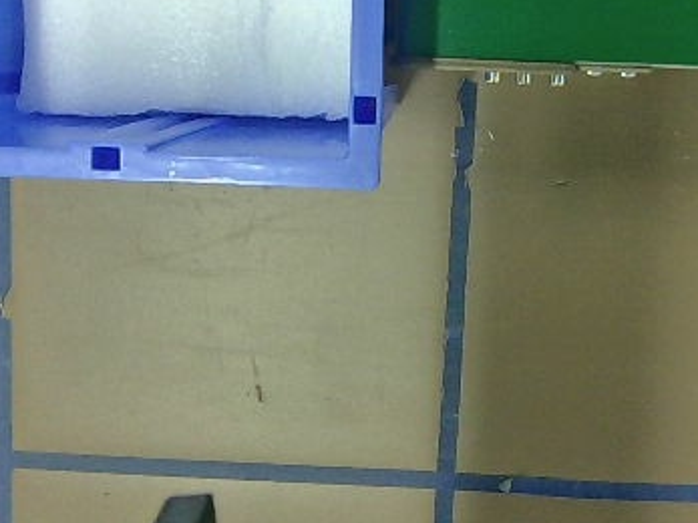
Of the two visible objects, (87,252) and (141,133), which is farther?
(87,252)

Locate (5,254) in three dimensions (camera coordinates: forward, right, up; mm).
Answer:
(507, -180, 5)

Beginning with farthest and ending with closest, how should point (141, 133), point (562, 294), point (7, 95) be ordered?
point (562, 294) > point (7, 95) > point (141, 133)

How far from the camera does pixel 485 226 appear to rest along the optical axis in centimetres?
48.1

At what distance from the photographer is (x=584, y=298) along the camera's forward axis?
0.48 m

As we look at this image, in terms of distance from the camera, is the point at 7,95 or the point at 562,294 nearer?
the point at 7,95

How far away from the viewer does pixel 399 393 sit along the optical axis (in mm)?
504

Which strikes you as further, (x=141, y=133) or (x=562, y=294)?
(x=562, y=294)

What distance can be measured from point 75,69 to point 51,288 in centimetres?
12.4

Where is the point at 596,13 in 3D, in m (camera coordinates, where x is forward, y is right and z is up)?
(0.382, 0.105, 0.105)

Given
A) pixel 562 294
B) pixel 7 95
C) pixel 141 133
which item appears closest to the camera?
pixel 141 133

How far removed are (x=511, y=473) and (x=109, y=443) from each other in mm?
217

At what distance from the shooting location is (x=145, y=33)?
0.44 meters

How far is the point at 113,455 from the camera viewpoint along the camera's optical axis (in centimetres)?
52.6

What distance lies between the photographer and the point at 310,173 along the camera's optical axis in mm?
341

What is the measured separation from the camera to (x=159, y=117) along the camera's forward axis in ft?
1.48

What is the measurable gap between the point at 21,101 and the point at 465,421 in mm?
277

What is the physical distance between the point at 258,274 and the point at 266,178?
0.16 metres

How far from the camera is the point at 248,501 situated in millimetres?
525

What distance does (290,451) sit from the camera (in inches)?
20.34

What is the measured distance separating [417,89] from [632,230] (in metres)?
0.13

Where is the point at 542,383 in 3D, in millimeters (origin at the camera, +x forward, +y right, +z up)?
(496, 103, -65)

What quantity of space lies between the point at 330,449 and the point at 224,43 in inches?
8.76
